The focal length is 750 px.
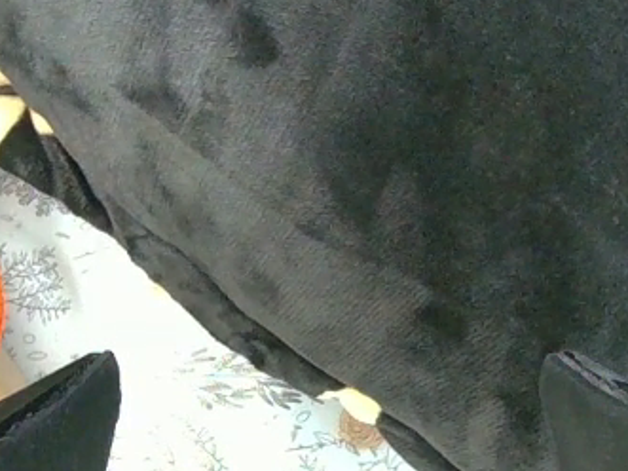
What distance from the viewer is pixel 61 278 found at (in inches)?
17.51

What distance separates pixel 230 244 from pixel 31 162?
13.6 cm

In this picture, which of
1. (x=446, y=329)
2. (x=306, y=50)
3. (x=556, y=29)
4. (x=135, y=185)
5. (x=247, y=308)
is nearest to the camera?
(x=556, y=29)

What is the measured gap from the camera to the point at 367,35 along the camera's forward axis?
0.758 ft

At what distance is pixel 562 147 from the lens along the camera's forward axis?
0.732 ft

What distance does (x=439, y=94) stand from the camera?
229 millimetres

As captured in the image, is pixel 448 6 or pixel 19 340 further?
pixel 19 340

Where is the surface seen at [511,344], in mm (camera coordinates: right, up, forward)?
(68, -38, 252)

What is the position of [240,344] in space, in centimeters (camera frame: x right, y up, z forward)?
(-3.6, -5.4, 36.4)

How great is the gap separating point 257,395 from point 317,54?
242mm

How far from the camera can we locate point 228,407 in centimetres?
42.3

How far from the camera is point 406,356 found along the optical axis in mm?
282

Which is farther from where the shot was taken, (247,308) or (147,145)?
(247,308)

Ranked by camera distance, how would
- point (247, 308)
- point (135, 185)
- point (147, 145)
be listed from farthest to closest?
point (247, 308) → point (135, 185) → point (147, 145)

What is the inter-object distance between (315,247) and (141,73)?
87 mm

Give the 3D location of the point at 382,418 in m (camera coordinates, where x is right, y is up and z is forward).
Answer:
(0.032, -0.087, 0.347)

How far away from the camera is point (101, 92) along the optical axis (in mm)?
281

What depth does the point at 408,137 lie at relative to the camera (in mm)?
236

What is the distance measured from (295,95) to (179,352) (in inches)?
9.08

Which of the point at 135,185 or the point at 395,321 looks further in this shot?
the point at 135,185

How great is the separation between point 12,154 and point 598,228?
0.278 meters

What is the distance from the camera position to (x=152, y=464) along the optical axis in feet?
1.369

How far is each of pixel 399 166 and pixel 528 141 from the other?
41 mm
